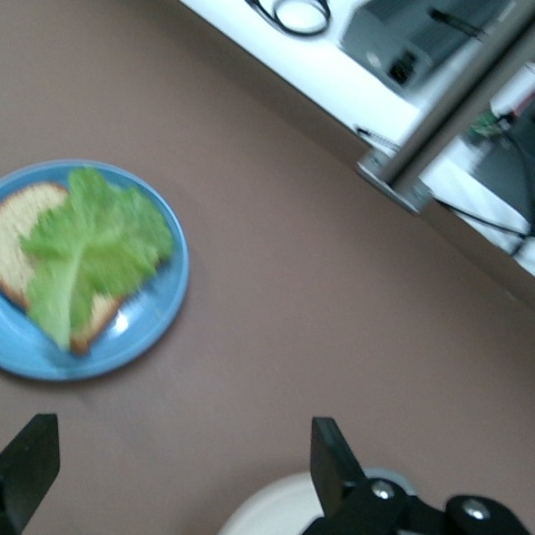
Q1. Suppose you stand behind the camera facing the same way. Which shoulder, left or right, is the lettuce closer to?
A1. left

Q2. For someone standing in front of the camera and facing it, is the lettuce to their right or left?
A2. right

